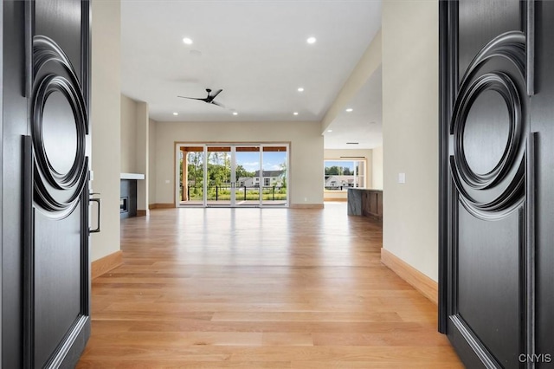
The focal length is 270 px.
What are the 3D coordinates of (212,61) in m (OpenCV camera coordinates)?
(-1.23, -2.35, 5.23)

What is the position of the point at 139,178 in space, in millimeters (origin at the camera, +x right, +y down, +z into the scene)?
(-3748, -177, 7512)

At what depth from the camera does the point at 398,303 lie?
78.8 inches

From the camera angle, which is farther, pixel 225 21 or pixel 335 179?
pixel 335 179

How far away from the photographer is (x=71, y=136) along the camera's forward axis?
130 centimetres

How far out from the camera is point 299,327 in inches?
65.6

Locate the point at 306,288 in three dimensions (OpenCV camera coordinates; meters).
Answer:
(0.25, 0.87, 2.30)

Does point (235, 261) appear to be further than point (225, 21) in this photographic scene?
No

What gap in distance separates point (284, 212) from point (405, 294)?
21.8 feet

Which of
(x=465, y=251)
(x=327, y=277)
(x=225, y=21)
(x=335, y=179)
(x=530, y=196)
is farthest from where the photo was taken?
(x=335, y=179)

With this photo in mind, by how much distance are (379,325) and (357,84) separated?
15.9 ft

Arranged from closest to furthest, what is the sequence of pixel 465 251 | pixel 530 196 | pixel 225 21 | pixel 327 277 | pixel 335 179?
pixel 530 196 → pixel 465 251 → pixel 327 277 → pixel 225 21 → pixel 335 179

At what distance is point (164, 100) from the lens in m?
7.76

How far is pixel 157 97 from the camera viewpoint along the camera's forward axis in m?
7.52

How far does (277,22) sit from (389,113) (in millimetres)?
2258

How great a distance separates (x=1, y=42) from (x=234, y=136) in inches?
386

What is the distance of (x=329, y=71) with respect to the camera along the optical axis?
5719 millimetres

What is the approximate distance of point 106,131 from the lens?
8.97 ft

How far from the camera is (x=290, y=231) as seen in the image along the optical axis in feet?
16.9

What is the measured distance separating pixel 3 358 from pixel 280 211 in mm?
8328

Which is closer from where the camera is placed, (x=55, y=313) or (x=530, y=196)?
(x=530, y=196)

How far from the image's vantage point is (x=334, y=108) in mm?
7883

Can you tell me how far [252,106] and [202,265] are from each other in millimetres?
6372
